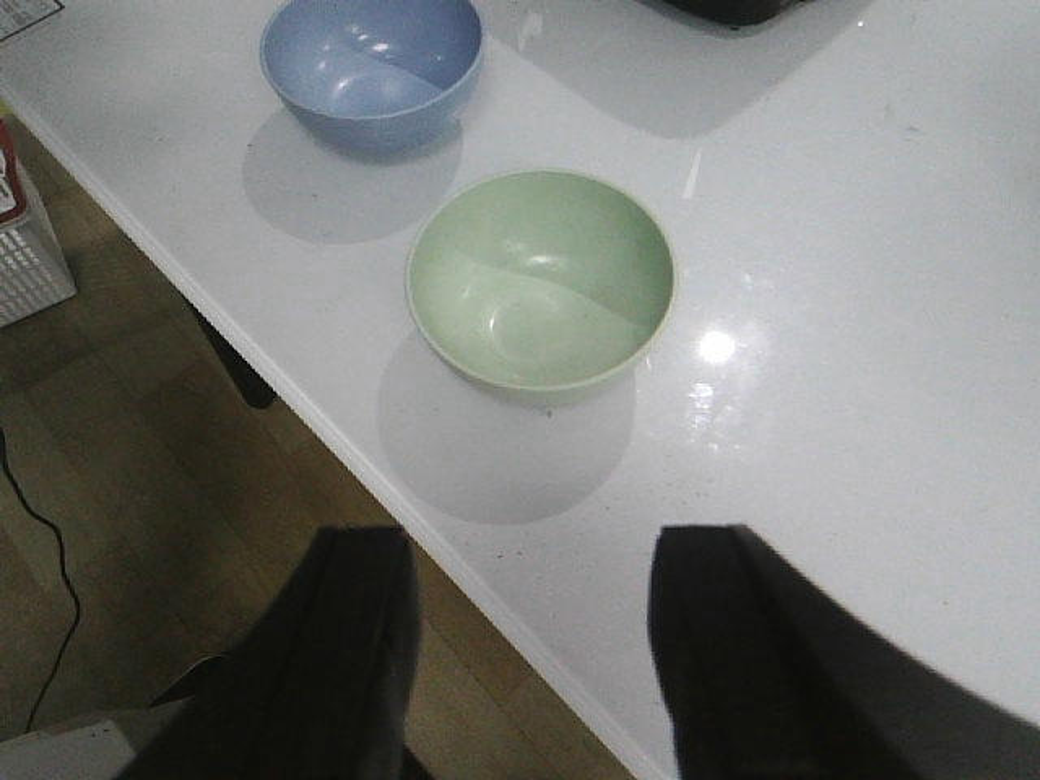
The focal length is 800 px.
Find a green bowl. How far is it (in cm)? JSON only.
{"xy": [543, 275], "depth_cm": 46.1}
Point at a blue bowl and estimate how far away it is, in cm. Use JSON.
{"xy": [377, 73], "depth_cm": 54.6}
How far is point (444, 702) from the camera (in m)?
1.052
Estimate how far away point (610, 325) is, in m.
0.438
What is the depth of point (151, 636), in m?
1.128
